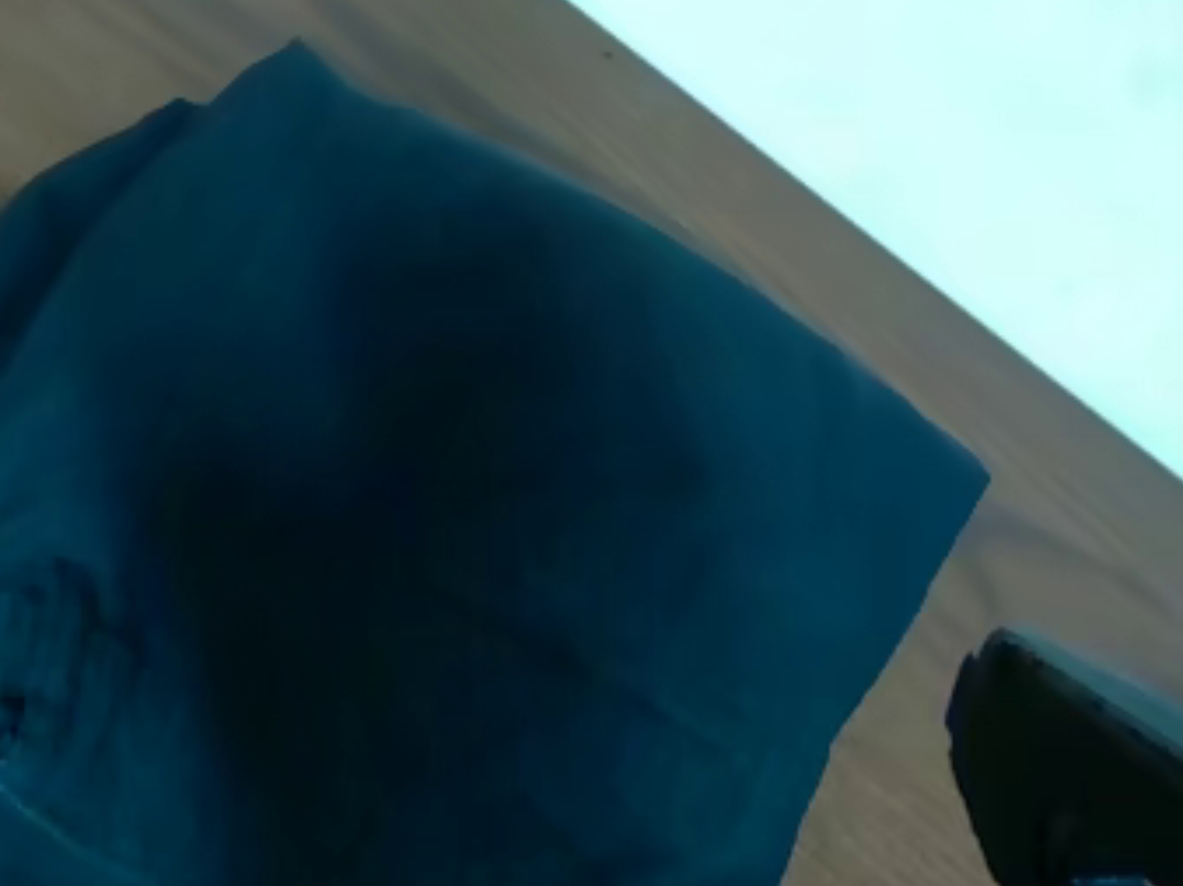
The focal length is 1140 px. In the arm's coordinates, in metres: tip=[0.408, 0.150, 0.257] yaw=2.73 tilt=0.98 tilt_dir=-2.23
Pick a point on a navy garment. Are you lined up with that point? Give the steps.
Navy garment: pixel (365, 534)
Spot straight below the gripper: (127, 811)
Gap right in the picture ≈ 0.052 m
Gap up in the picture ≈ 0.068 m
Picture right, in the arm's axes = (cos(yaw), sin(yaw)) = (cos(2.73), sin(2.73)) = (-0.916, 0.400)
Picture up, in the arm's axes = (-sin(yaw), cos(yaw)) = (-0.400, -0.916)
Move = gap right × picture right + gap up × picture up = 0.052 × (-0.916, 0.400) + 0.068 × (-0.400, -0.916) = (-0.075, -0.041) m
New position = tip + move = (0.408, 0.150) + (-0.075, -0.041) = (0.333, 0.109) m
Length of the move = √((-0.075)² + (-0.041)²) = 0.085 m
Lined up (within 0.02 m)? 0.085 ≥ 0.02, so no
